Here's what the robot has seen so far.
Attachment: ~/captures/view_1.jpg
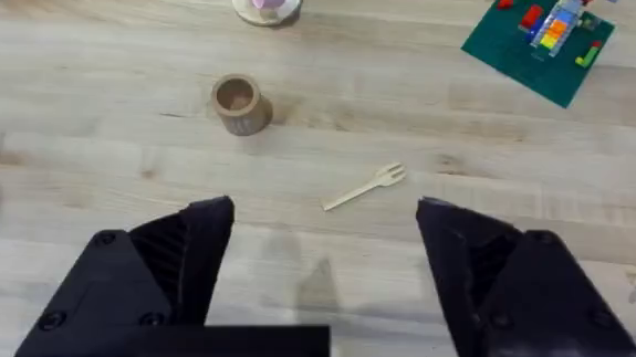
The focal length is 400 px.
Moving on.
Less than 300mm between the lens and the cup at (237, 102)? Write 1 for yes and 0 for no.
0
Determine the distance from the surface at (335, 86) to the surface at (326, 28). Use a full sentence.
The Euclidean distance from the surface at (335, 86) to the surface at (326, 28) measures 92mm.
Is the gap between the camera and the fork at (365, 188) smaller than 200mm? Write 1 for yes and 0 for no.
0
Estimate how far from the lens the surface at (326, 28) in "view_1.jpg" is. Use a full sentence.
Along the camera's viewing axis, the surface at (326, 28) in "view_1.jpg" is 575mm out.
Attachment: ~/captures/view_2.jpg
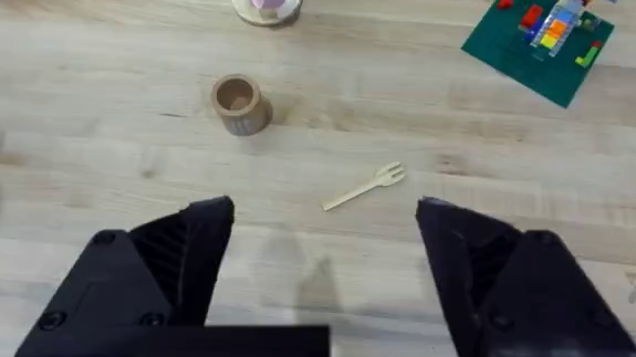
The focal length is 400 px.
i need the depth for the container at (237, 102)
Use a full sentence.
Judging by eye, the container at (237, 102) is 512mm from the camera.
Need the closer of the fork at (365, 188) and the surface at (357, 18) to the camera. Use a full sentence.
In the comparison between the fork at (365, 188) and the surface at (357, 18), the closer to the camera is the fork at (365, 188).
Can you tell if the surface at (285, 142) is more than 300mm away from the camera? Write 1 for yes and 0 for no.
1
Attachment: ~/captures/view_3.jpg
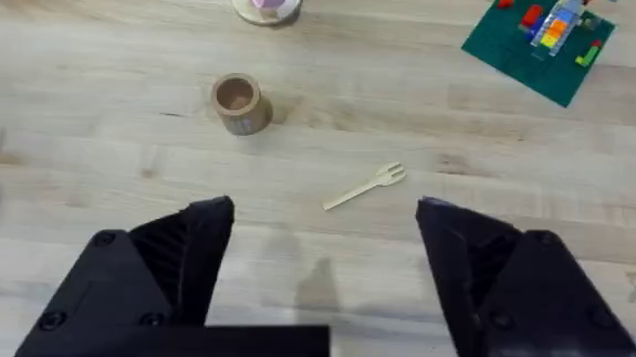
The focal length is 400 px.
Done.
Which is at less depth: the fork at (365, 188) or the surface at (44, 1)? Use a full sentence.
Between the fork at (365, 188) and the surface at (44, 1), the one that comes first in depth is the fork at (365, 188).
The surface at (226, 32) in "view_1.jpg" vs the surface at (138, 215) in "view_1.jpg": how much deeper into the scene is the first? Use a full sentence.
Seen from the camera, the surface at (226, 32) in "view_1.jpg" lies further off than the surface at (138, 215) in "view_1.jpg" by about 80mm.
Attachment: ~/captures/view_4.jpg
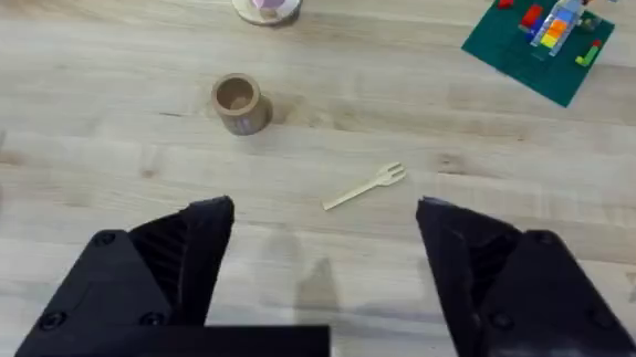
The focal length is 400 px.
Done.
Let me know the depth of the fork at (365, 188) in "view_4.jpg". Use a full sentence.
Seen from the camera, the fork at (365, 188) in "view_4.jpg" lies at a depth of 494mm.
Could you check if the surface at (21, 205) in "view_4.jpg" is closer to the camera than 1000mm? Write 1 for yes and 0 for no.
1
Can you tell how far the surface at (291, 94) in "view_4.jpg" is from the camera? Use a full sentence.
The surface at (291, 94) in "view_4.jpg" lies at roughly 543mm from the camera.
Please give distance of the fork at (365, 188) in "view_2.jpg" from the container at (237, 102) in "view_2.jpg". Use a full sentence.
As the crow flies, the fork at (365, 188) in "view_2.jpg" to the container at (237, 102) in "view_2.jpg" is 194mm.
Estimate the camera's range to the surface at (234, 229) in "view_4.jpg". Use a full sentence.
The camera sees the surface at (234, 229) in "view_4.jpg" at a depth of 487mm.
